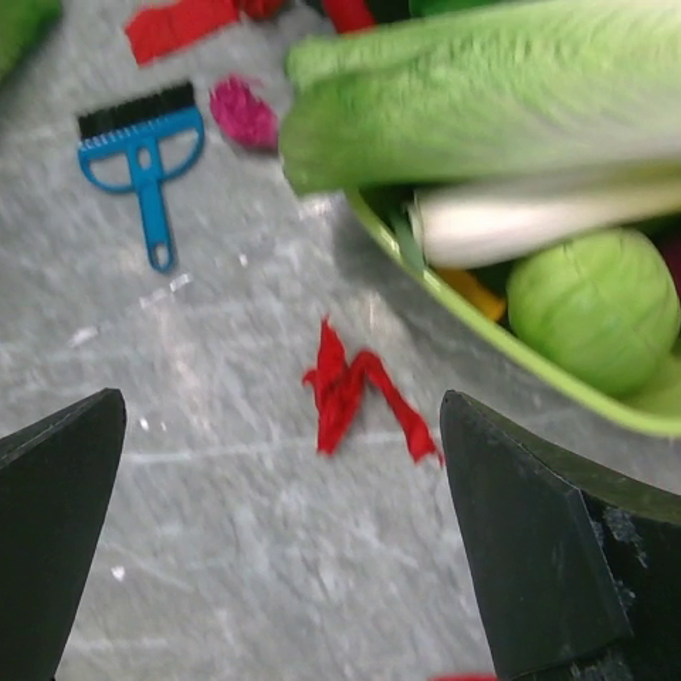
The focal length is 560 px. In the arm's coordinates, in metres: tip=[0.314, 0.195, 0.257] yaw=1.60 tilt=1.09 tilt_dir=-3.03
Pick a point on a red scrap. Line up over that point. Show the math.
Red scrap: at (353, 399)
Spot straight below the gripper: (352, 437)
Error right in the picture ≈ 0.003 m
Error up in the picture ≈ 0.025 m
Picture right, in the arm's axes = (cos(yaw), sin(yaw)) = (cos(1.60), sin(1.60)) = (-0.029, 1.000)
Picture up, in the arm's axes = (-sin(yaw), cos(yaw)) = (-1.000, -0.029)
Move = error right * picture right + error up * picture up = 0.003 * (-0.029, 1.000) + 0.025 * (-1.000, -0.029) = (-0.025, 0.002) m
Target = tip + move = (0.314, 0.195) + (-0.025, 0.002) = (0.289, 0.197) m
Length of the move = sqrt((-0.025)^2 + 0.002^2) = 0.025 m
Lined up already (within 0.02 m)? 0.025 >= 0.02, so no
